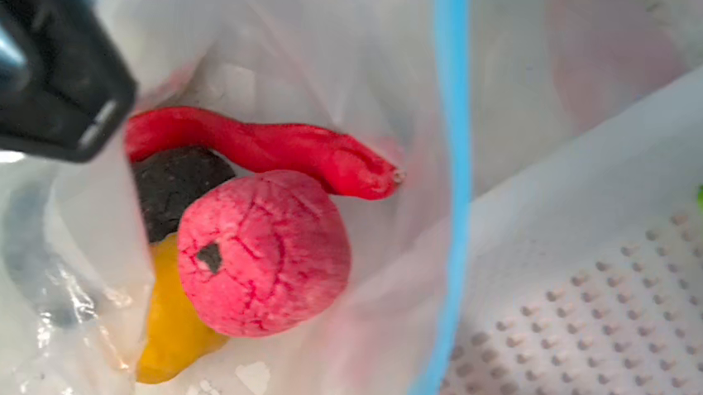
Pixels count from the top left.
- which direction does the pink bumpy ball need to be dragged to reach the white perforated basket seen at x=602, y=351, right or left?
[A] right [B] left
- [A]
- Does the width of the pink bumpy ball fall short of 200 mm?
[A] No [B] Yes
- [B]
- Would a robot that picked up the white perforated basket seen at x=602, y=351 and carried it to the pink bumpy ball need to move it farther from the camera or closer to the camera?
[A] closer [B] farther
- [A]
- To place the white perforated basket seen at x=602, y=351 at the pink bumpy ball, would a person move it down or up in the picture?
[A] up [B] down
- [A]
